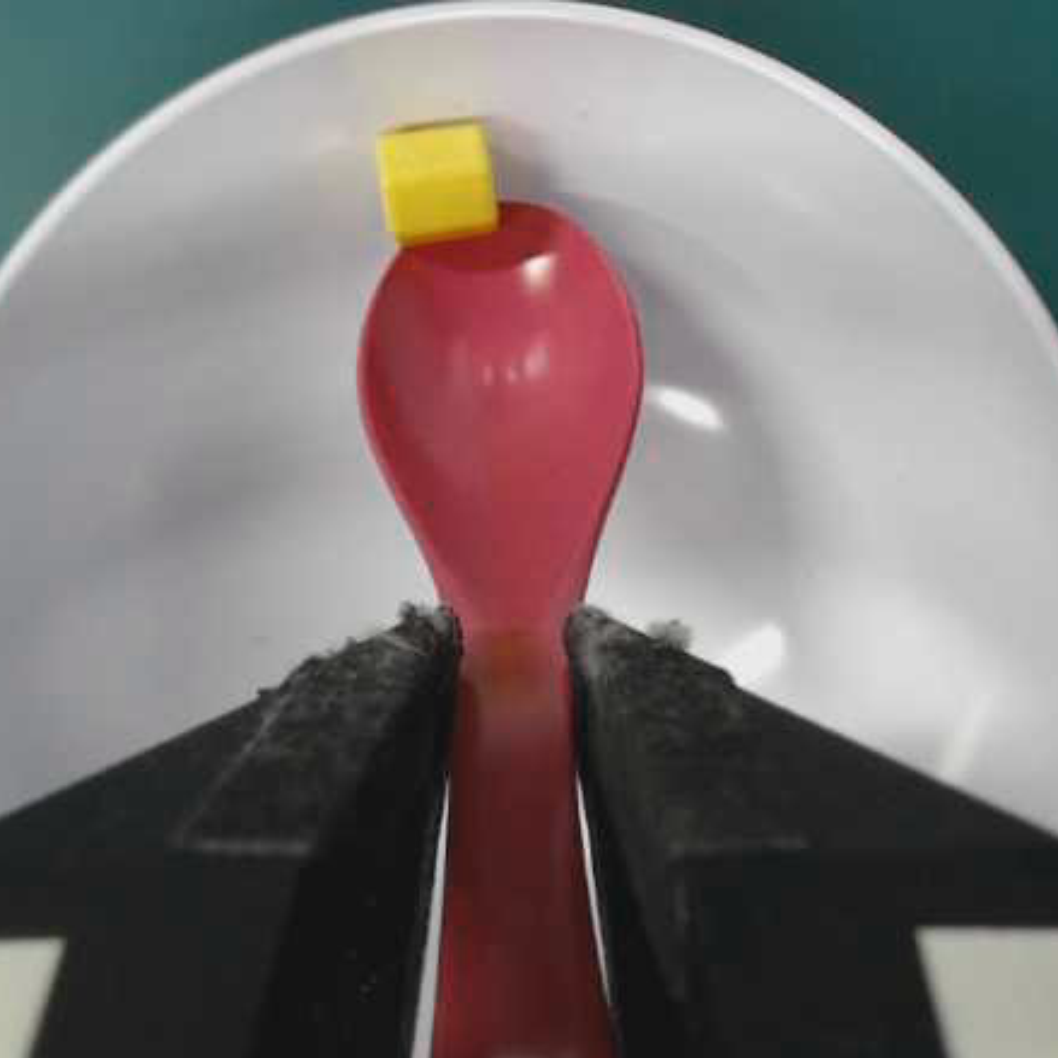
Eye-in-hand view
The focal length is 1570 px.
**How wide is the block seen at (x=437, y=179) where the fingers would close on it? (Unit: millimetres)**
roughly 16 millimetres

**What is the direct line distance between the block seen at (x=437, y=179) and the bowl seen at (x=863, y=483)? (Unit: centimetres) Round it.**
roughly 8 centimetres

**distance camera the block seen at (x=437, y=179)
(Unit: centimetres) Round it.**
roughly 21 centimetres

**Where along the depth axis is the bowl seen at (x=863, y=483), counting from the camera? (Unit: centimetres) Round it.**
roughly 23 centimetres

